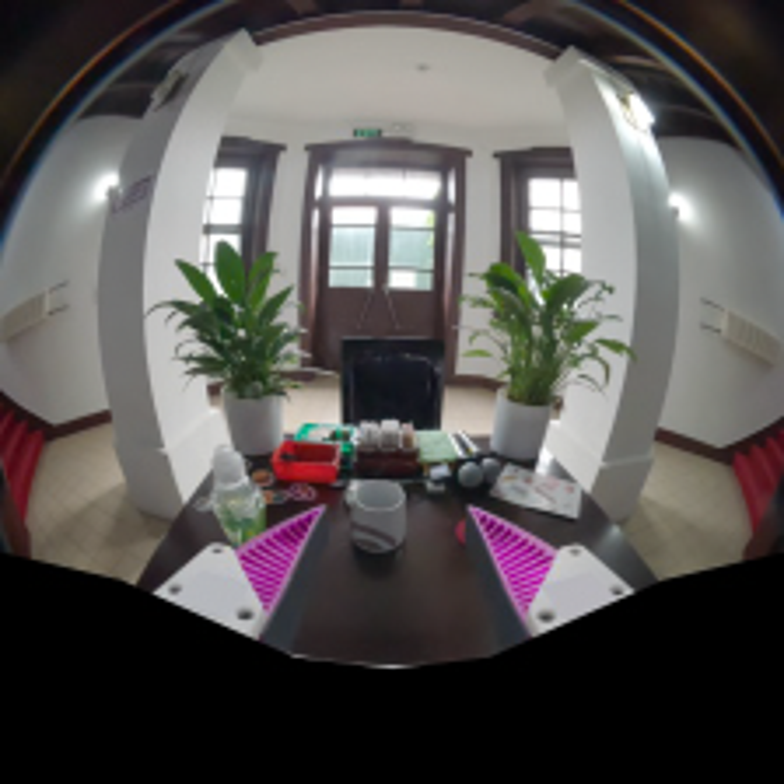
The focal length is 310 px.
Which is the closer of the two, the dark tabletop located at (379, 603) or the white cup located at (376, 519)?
dark tabletop
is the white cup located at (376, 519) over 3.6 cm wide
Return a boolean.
True
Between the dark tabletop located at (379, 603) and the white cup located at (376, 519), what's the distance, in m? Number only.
0.133
